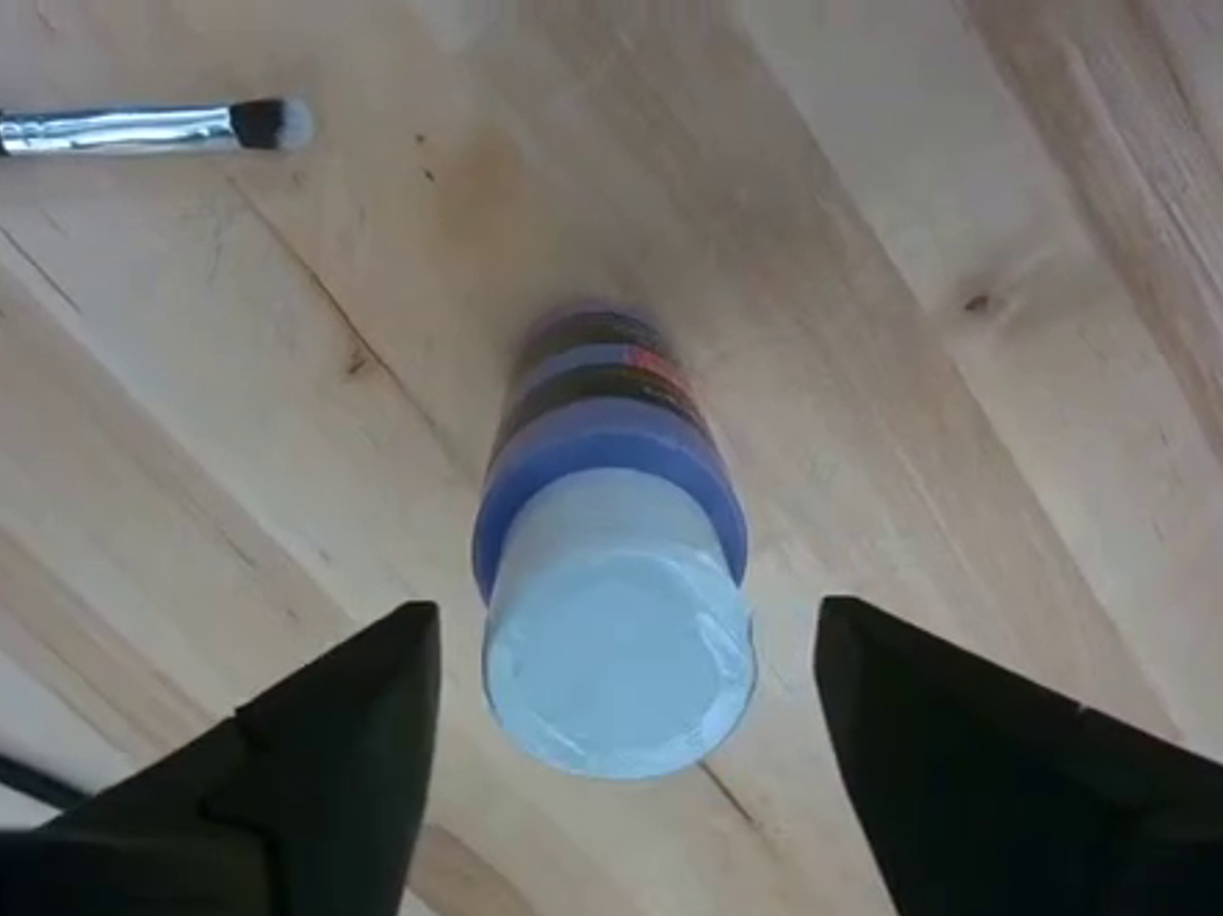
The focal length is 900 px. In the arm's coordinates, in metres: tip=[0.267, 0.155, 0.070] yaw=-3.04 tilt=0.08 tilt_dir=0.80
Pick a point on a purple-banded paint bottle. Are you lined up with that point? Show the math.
Purple-banded paint bottle: pixel (612, 599)
Where the gripper would land: (652, 645)
Gap right in the picture ≈ -0.004 m
Gap up in the picture ≈ 0.017 m
Picture right, in the arm's axes = (cos(yaw), sin(yaw)) = (cos(-3.04), sin(-3.04)) = (-0.995, -0.101)
Picture up, in the arm's axes = (-sin(yaw), cos(yaw)) = (0.101, -0.995)
Move = gap right * picture right + gap up * picture up = -0.004 * (-0.995, -0.101) + 0.017 * (0.101, -0.995) = (0.006, -0.017) m
New position = tip + move = (0.267, 0.155) + (0.006, -0.017) = (0.273, 0.138) m
Distance to move = sqrt(0.006^2 + (-0.017)^2) = 0.018 m
Lined up (within 0.02 m)? 0.018 < 0.02, so yes
